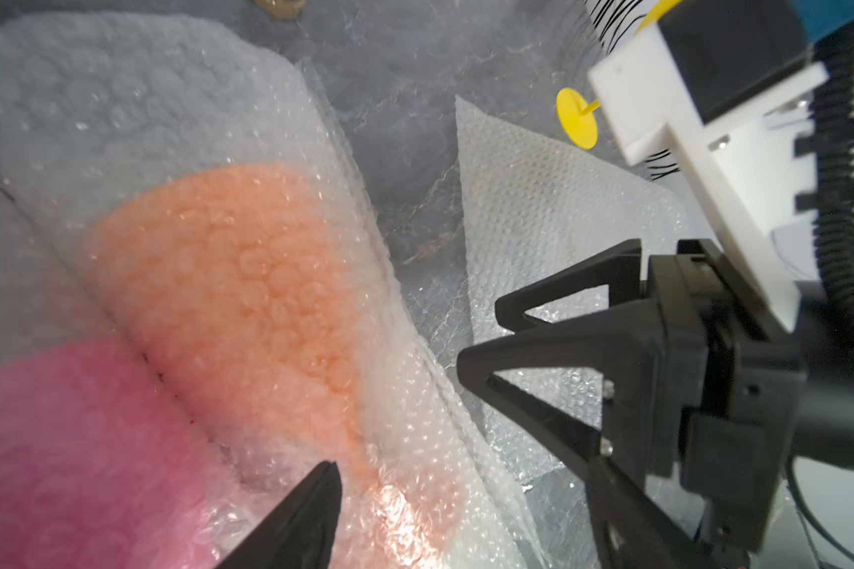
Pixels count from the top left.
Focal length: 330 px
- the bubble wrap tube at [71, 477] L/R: left
